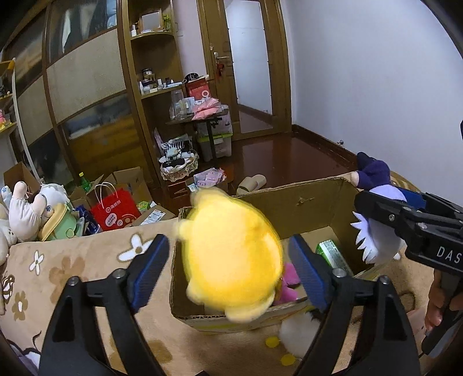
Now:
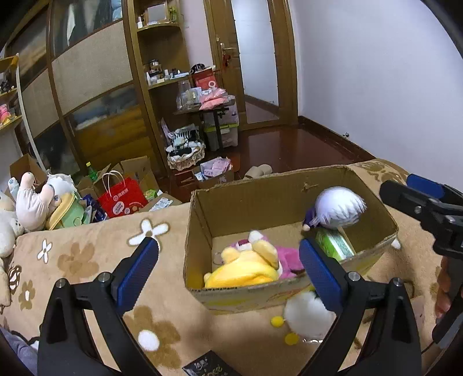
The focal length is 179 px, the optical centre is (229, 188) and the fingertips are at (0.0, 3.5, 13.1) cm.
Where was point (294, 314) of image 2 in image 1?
[290, 334]
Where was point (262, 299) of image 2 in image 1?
[255, 321]
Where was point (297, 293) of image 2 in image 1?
[292, 314]
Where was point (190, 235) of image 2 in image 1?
[177, 256]
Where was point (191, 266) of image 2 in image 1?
[177, 289]
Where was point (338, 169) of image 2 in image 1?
[335, 181]
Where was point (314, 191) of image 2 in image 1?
[310, 204]
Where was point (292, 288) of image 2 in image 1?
[288, 311]
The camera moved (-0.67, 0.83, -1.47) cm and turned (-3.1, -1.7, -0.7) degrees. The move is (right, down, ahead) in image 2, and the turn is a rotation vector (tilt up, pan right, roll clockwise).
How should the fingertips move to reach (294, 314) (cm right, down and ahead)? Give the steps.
In image 1: (290, 334)
Lens distortion: too large to triangulate
Estimated depth ≈ 15.1 cm
Right of the camera ≈ 7.2 cm
Down from the camera ≈ 13.8 cm
From the fingertips = (right, down, depth) - fingertips = (7.2, 13.8, 15.1) - (0.0, 3.5, 13.1) = (7.2, 10.3, 2.0) cm
Is that point where the fingertips would close? no
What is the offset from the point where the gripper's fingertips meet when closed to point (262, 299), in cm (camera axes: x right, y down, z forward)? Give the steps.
In image 1: (255, 321)
Lens distortion: too large to triangulate
Estimated depth ≈ 16.1 cm
Right of the camera ≈ 3.5 cm
Down from the camera ≈ 11.7 cm
From the fingertips = (right, down, depth) - fingertips = (3.5, 11.7, 16.1) - (0.0, 3.5, 13.1) = (3.5, 8.2, 3.0) cm
Is that point where the fingertips would close? no
